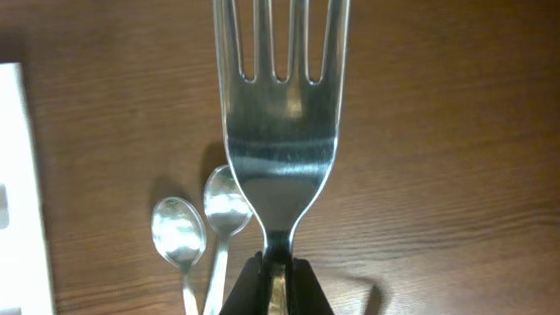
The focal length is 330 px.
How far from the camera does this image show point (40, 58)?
272mm

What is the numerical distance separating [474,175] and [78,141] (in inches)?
14.06

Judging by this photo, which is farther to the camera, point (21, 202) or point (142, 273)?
point (142, 273)

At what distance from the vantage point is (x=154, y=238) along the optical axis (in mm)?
276

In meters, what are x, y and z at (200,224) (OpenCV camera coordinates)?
(-0.069, 0.058, 0.284)

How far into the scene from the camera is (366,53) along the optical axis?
29.7 centimetres

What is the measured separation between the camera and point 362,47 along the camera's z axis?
29.7 centimetres

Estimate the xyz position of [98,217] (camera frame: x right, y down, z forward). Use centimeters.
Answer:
(-15.6, 5.1, 27.7)

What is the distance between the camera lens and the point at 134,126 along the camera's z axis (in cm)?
28.0

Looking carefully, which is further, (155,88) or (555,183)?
(555,183)

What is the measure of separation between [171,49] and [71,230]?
17.7cm

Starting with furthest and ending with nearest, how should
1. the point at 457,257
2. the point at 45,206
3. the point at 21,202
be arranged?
the point at 457,257 → the point at 45,206 → the point at 21,202

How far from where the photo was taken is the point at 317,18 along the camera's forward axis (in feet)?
0.96

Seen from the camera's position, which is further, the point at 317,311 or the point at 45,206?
the point at 45,206

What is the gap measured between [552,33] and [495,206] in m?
0.17

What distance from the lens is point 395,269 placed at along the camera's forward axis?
300 millimetres

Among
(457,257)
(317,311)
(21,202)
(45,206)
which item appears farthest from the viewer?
(457,257)

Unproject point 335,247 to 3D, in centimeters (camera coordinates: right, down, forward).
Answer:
(5.0, 8.1, 29.5)

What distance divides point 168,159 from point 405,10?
253 mm

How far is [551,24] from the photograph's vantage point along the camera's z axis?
0.31 meters

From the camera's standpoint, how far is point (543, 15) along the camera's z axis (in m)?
0.31

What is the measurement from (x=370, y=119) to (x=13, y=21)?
0.32 m

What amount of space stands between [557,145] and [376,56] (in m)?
0.20
